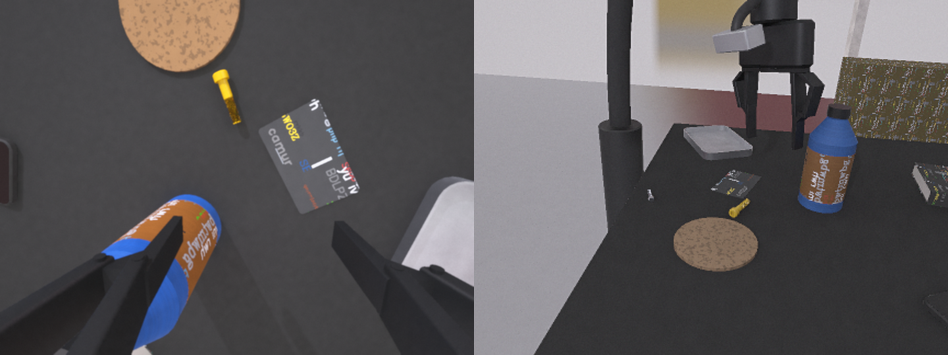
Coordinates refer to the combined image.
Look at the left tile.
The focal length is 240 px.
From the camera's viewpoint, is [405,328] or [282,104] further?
[282,104]

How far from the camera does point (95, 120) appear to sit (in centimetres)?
22.9

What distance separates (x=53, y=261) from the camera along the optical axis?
0.936 feet

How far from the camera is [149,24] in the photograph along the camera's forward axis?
19.4 cm

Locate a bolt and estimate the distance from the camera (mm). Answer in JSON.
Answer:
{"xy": [226, 94], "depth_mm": 191}

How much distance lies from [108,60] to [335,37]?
0.19m

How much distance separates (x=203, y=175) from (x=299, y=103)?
10.6 cm

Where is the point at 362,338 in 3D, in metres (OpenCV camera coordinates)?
(0.125, 0.161, 0.236)

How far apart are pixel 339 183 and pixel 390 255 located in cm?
8.2

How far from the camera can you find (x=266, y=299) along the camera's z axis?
245mm

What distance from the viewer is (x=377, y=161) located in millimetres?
193

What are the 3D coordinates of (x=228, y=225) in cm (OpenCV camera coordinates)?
(-0.8, 4.7, 23.1)

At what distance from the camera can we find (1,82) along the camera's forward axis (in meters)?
0.24

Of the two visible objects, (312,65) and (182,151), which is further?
(182,151)

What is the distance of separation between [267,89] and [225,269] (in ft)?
0.59

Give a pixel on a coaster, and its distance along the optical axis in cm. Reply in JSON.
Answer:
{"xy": [180, 30], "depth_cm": 19.1}

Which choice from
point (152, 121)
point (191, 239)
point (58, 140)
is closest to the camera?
point (191, 239)

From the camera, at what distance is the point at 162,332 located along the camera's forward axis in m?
0.14

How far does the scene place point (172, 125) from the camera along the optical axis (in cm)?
21.6

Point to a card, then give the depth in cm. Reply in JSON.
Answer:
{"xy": [308, 158], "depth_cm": 20.1}
